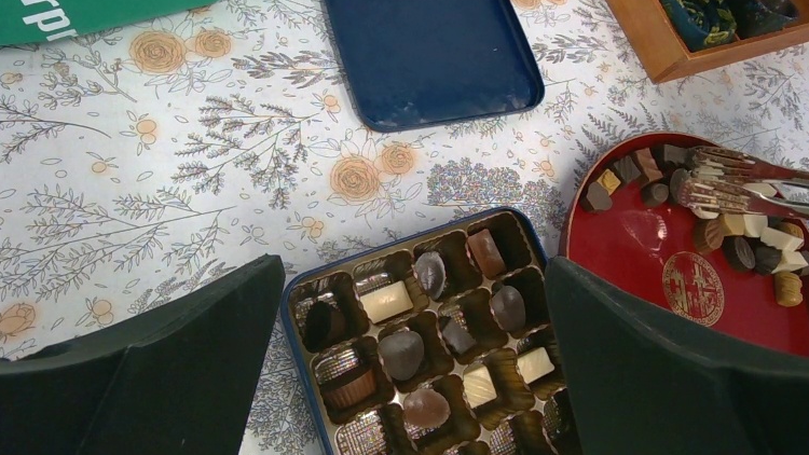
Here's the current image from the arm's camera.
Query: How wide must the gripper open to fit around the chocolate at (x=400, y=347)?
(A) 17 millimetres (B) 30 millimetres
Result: B
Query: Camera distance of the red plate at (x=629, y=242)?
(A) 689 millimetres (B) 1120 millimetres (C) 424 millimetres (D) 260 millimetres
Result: C
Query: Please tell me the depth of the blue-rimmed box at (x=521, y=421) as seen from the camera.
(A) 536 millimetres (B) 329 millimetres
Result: B
